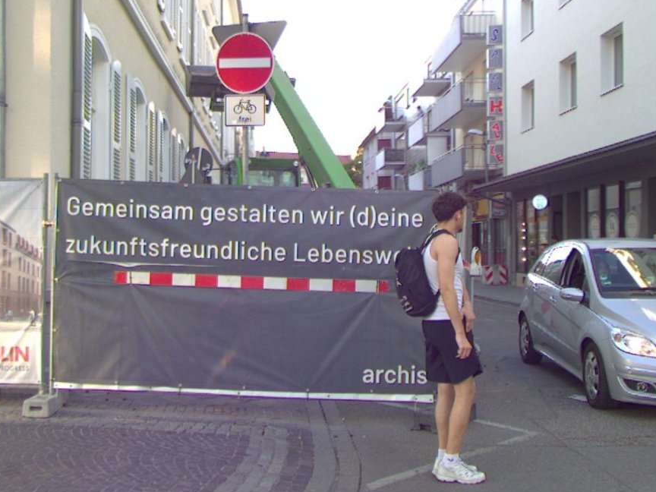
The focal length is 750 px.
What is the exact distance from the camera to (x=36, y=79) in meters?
7.04

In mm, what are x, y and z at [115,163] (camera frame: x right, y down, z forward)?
(-2862, -1071, 9927)

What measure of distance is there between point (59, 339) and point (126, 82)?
5.38 meters

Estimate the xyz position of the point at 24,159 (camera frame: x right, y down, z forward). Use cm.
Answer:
(-293, -80, 704)

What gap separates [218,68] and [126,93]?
377cm

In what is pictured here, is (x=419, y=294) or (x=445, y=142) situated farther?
(x=445, y=142)

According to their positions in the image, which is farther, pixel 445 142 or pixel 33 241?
pixel 445 142

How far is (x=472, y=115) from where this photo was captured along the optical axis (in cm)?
3512

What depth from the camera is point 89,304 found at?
21.1 feet

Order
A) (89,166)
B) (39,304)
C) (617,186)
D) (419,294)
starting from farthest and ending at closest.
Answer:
(617,186)
(89,166)
(39,304)
(419,294)

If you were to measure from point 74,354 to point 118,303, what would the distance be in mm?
582

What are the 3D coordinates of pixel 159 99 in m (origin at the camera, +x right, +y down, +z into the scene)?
(-3.20, -2.67, 13.98)

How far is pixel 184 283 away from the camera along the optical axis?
6478mm

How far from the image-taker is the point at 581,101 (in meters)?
23.3

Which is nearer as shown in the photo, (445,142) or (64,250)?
(64,250)

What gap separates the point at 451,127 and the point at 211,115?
56.8ft

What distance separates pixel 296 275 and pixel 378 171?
61.4 m

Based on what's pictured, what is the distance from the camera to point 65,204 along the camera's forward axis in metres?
6.42

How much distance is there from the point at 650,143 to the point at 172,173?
1039 cm

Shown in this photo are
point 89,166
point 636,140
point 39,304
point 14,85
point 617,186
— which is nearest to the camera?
point 39,304

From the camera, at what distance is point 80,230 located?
6414 millimetres

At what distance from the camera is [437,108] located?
36.9m

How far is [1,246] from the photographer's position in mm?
6459
